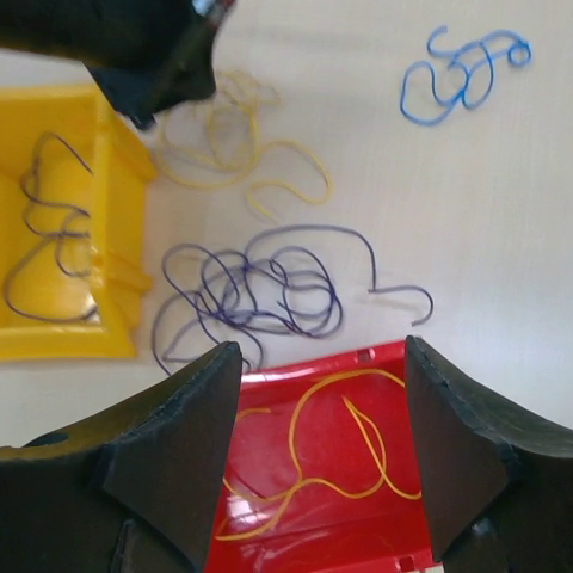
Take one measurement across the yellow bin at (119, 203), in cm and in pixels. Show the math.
Actual size ≈ 17.8 cm
Edges: (54, 87), (54, 357)
Size in pixels = 357 - 87 = 270 px
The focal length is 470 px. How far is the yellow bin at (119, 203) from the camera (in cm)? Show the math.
Distance from the camera = focal length * actual size / size in pixels = 470 * 17.8 / 270 = 31.0 cm
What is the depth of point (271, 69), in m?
0.387
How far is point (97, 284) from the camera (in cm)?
27.8
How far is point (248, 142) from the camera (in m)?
0.375
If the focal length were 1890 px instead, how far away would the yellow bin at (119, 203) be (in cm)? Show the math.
Distance from the camera = focal length * actual size / size in pixels = 1890 * 17.8 / 270 = 124.6 cm
